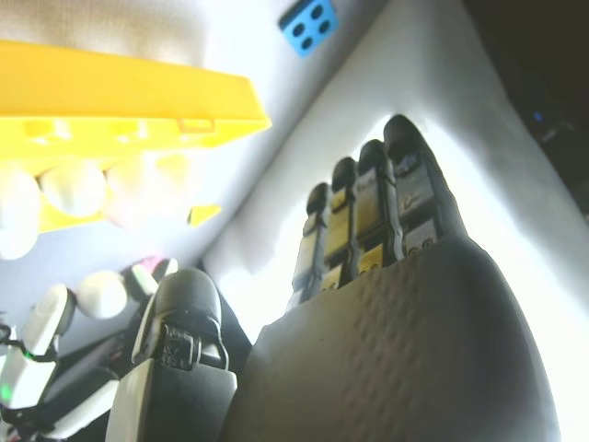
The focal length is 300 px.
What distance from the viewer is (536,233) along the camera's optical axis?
0.249 meters

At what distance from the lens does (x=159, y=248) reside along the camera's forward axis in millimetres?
449

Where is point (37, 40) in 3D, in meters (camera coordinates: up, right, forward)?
(0.098, -0.142, 0.149)

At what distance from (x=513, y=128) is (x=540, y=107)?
0.121 ft

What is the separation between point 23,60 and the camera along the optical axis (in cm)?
11.9

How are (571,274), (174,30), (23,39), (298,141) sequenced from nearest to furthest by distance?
(23,39)
(174,30)
(571,274)
(298,141)

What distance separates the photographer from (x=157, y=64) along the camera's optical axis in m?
0.162

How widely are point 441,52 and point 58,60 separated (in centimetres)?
27.0

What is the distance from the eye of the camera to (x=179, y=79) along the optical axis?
0.555 ft

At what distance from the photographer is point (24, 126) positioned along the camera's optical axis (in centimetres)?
14.2

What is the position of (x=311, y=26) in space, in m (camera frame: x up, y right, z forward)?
(0.162, 0.000, 0.238)

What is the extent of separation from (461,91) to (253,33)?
178 mm

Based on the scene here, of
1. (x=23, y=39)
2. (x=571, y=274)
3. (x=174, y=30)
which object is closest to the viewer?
(x=23, y=39)

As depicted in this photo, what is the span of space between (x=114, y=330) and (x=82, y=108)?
2.248ft

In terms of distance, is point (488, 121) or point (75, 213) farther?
point (488, 121)

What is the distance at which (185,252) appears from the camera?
528 millimetres

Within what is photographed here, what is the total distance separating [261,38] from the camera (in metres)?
0.231

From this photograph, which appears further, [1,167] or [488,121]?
[488,121]

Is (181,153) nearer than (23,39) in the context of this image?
No

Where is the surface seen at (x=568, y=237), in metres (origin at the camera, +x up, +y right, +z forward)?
(-0.006, 0.211, 0.242)

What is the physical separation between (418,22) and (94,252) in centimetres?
42.1

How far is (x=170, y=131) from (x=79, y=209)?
8.1 cm

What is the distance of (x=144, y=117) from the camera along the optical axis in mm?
150
